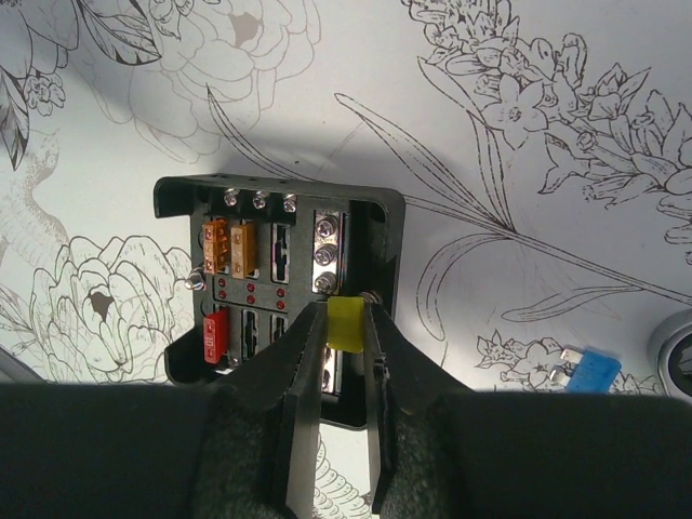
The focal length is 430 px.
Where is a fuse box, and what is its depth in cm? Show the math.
Pixel: (277, 245)
Opposite edges: (187, 280), (398, 265)
Size in the image = √((398 - 187)² + (280 - 265)²) = 212 px
Physical size ≈ 8.2 cm
Distance from the camera = focal length × physical size / size in the image = 430 × 8.2 / 212 = 16.6 cm
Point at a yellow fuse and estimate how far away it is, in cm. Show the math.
Pixel: (243, 264)
Opposite edges: (243, 224), (243, 278)
Size in the image = 278 - 224 = 54 px
Physical size ≈ 1.9 cm
Distance from the camera = focal length × physical size / size in the image = 430 × 1.9 / 54 = 15.1 cm
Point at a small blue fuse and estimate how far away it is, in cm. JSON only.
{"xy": [595, 373], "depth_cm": 15.3}
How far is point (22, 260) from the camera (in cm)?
22.9
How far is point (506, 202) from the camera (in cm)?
15.1
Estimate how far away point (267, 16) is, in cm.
15.9
